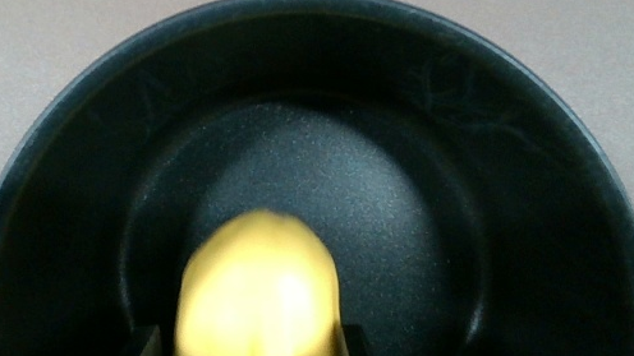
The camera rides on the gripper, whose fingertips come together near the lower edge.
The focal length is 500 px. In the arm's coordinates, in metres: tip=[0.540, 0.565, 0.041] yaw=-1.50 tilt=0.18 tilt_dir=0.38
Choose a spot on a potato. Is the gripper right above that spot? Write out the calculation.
Potato: at (257, 319)
Going straight down, the gripper lands at: (249, 347)
Gap right in the picture ≈ 0.005 m
Gap up in the picture ≈ 0.016 m
Picture right, in the arm's axes = (cos(yaw), sin(yaw)) = (cos(-1.50), sin(-1.50)) = (0.071, -0.997)
Picture up, in the arm's axes = (-sin(yaw), cos(yaw)) = (0.997, 0.071)
Move = gap right × picture right + gap up × picture up = 0.005 × (0.071, -0.997) + 0.016 × (0.997, 0.071) = (0.016, -0.004) m
Goal = tip + move = (0.540, 0.565) + (0.016, -0.004) = (0.556, 0.561) m
Distance to move = √(0.016² + (-0.004)²) = 0.016 m
Lined up (within 0.02 m)? 0.016 < 0.02, so yes
